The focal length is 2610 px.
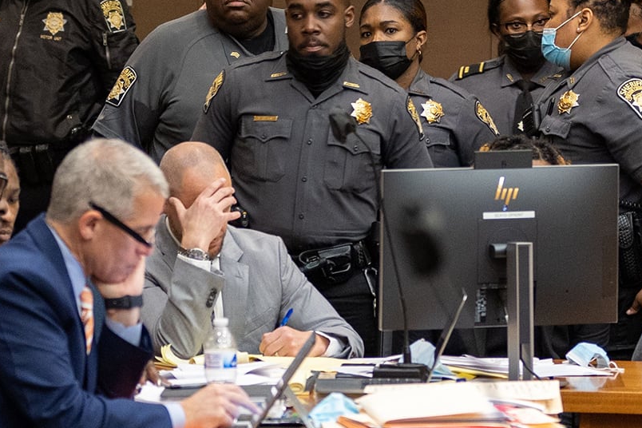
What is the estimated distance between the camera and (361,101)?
25.0 feet

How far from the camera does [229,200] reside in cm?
650

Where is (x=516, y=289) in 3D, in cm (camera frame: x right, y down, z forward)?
(40, 15, 530)

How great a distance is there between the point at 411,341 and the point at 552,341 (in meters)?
0.69

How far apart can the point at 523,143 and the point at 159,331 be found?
50.7 inches

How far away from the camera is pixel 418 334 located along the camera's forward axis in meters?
7.99

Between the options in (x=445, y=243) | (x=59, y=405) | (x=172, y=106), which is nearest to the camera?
(x=59, y=405)

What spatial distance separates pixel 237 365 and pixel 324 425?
1229 millimetres

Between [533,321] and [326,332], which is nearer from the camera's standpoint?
[533,321]

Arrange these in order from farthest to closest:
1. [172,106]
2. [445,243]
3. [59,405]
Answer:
1. [172,106]
2. [445,243]
3. [59,405]

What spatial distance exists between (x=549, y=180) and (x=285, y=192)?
84.7 inches

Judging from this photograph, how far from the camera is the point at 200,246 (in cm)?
632

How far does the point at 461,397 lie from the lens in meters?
4.64

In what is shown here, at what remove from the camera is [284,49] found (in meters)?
8.09

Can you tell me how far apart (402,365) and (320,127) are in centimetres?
193

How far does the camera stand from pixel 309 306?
264 inches

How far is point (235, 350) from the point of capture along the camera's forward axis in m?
5.93

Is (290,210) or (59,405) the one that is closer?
(59,405)

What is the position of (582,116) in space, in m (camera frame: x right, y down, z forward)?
(0.74, -0.28, 7.41)

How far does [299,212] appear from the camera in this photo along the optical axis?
743 cm

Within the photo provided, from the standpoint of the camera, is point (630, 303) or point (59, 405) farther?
point (630, 303)

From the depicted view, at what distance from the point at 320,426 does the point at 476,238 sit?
2.88ft

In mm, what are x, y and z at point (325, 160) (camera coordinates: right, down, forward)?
(13, -151, 7420)
